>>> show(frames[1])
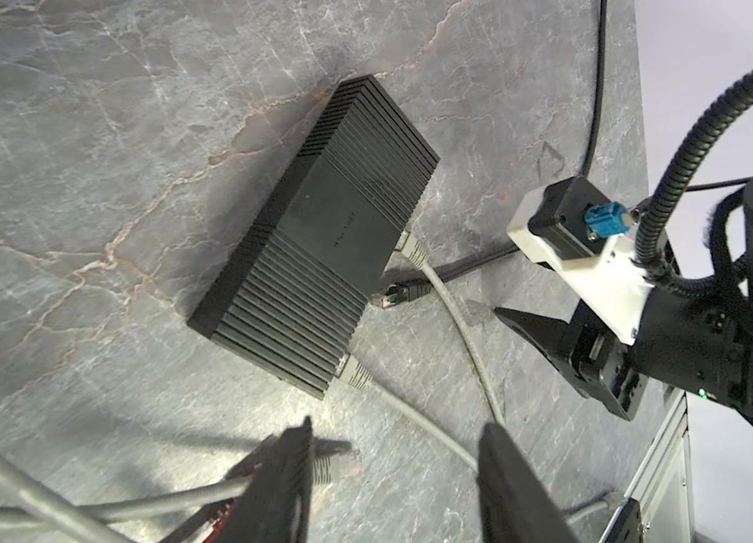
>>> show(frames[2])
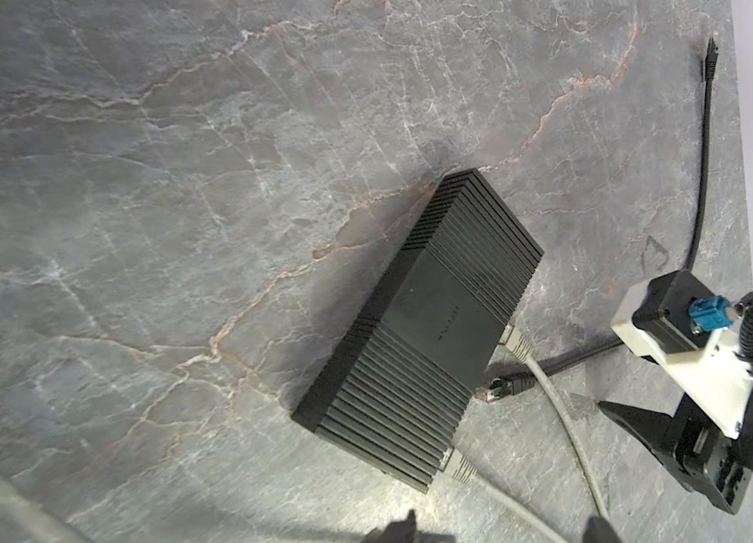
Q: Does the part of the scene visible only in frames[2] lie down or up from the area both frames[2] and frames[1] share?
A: Up.
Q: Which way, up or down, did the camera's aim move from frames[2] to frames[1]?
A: Down.
